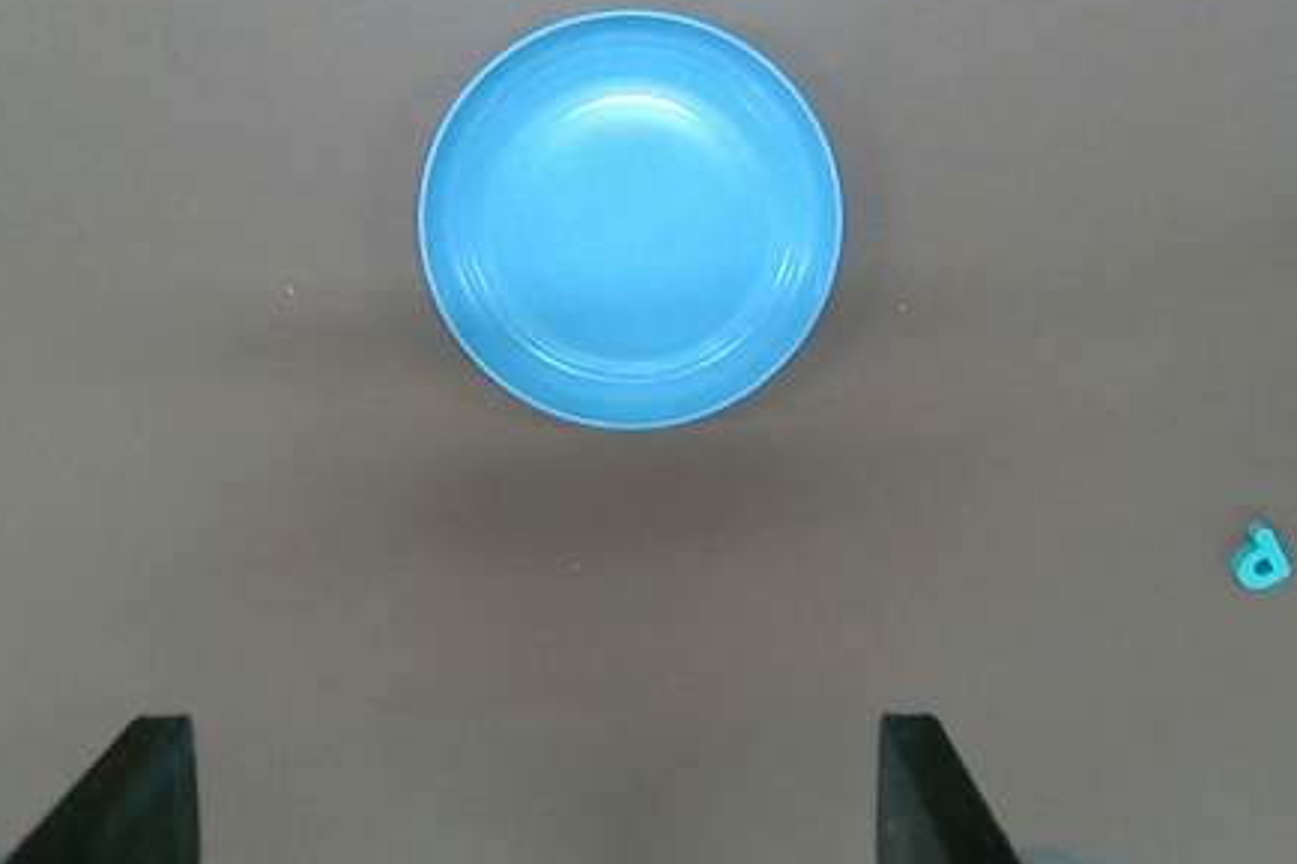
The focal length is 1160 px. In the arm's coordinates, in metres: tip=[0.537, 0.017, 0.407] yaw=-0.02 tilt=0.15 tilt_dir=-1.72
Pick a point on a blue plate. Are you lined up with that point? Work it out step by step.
Blue plate: pixel (635, 192)
Where the gripper would land: (608, 233)
Offset right in the picture ≈ 0.014 m
Offset up in the picture ≈ 0.020 m
Picture right, in the arm's axes = (cos(yaw), sin(yaw)) = (cos(-0.02), sin(-0.02)) = (1.000, -0.020)
Picture up, in the arm's axes = (-sin(yaw), cos(yaw)) = (0.020, 1.000)
Move = offset right * picture right + offset up * picture up = 0.014 * (1.000, -0.020) + 0.020 * (0.020, 1.000) = (0.014, 0.020) m
New position = tip + move = (0.537, 0.017) + (0.014, 0.020) = (0.551, 0.037) m
Length of the move = sqrt(0.014^2 + 0.020^2) = 0.024 m
Lined up (within 0.02 m)? 0.024 >= 0.02, so no
